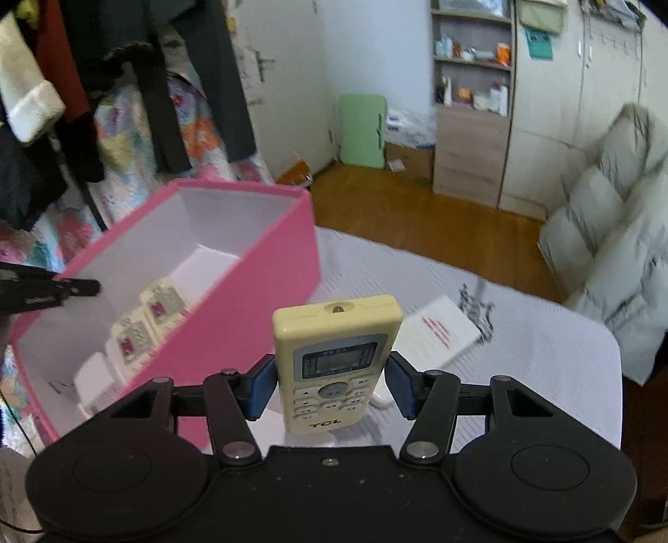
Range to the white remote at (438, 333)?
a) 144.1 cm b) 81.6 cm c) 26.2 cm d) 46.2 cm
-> c)
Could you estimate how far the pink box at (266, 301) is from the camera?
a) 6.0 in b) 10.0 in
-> b)
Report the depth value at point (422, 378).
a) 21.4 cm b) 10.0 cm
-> b)
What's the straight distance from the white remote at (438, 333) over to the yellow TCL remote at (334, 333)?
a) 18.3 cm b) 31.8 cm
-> a)
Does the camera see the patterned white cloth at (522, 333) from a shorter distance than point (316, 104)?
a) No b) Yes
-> b)
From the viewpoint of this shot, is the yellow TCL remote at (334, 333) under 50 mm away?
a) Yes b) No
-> b)
